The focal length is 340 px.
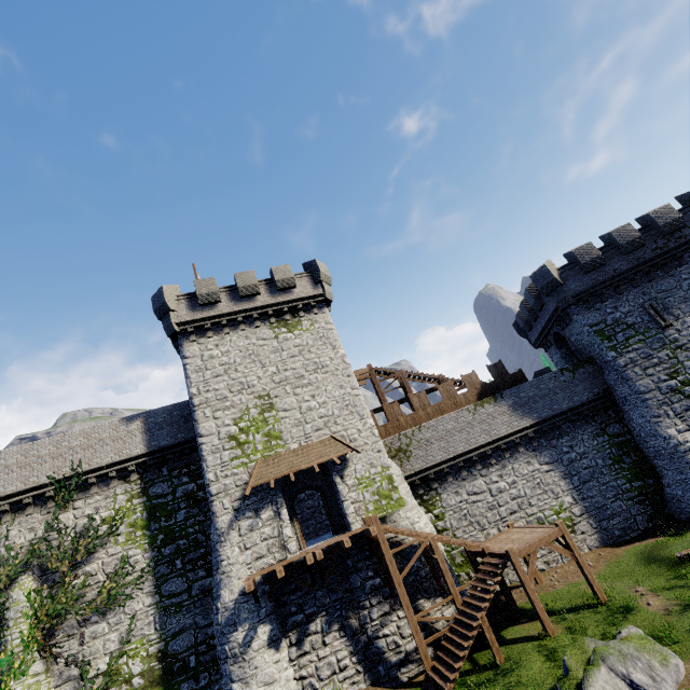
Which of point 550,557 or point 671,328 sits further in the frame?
point 671,328

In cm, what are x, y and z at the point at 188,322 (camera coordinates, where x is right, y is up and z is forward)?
(-975, 137, 2144)

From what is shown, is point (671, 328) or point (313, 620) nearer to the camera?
point (313, 620)

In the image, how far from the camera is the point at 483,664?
45.4ft

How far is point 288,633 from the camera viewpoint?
15.8 m

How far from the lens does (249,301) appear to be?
2286 centimetres

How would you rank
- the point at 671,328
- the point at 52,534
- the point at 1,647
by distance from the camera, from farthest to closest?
the point at 671,328
the point at 52,534
the point at 1,647

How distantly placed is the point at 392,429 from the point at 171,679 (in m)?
16.9

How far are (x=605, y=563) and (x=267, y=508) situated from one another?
59.4 feet

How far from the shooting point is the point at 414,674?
1489 cm

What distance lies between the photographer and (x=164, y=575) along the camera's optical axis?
59.5 feet

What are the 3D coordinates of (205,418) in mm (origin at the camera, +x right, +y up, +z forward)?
(-7822, -4137, 19328)

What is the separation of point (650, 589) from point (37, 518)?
29767 millimetres

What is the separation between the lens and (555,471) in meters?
21.6

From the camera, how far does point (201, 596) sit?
18.0 m

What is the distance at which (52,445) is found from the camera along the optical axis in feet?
64.4

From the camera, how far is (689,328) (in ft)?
68.6

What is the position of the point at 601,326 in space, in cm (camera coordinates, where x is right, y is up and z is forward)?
(1668, 123, 2247)

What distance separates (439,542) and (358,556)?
15.1 ft

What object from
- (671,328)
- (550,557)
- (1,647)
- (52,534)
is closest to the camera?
(1,647)

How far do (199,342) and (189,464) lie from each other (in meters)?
7.40

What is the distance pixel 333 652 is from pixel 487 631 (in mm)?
6864
